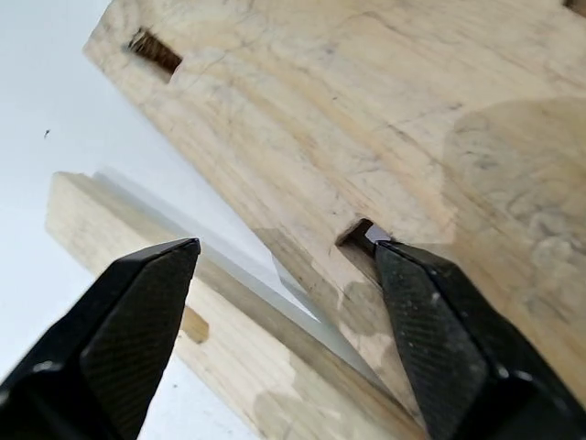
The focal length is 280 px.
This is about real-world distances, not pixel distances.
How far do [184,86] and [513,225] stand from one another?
0.14m

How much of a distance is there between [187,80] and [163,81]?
13 millimetres

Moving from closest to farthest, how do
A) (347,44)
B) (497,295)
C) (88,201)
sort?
(497,295) < (347,44) < (88,201)

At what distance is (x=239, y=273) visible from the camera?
0.439ft

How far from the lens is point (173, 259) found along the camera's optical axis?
0.275 feet

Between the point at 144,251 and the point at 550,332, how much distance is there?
0.373 feet

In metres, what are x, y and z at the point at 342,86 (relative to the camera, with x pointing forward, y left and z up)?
(0.099, -0.018, 0.053)

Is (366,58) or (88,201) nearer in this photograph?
(366,58)

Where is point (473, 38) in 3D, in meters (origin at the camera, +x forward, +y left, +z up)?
(0.090, -0.059, 0.064)

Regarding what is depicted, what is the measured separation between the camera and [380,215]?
0.09 metres

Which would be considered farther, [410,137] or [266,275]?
[266,275]

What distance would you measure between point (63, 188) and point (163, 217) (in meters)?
0.05

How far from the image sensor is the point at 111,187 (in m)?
0.17

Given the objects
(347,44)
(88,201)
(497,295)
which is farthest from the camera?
(88,201)

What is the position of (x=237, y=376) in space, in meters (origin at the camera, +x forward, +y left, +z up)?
(0.111, 0.022, -0.056)

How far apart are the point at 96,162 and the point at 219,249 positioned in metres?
0.11

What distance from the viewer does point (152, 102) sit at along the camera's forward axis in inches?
5.08

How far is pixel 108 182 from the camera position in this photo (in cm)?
16.8

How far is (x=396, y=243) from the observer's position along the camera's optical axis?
3.59 inches

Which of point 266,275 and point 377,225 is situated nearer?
point 377,225

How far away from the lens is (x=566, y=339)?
0.241 ft

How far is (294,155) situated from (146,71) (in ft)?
0.29

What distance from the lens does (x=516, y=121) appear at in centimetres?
8.2
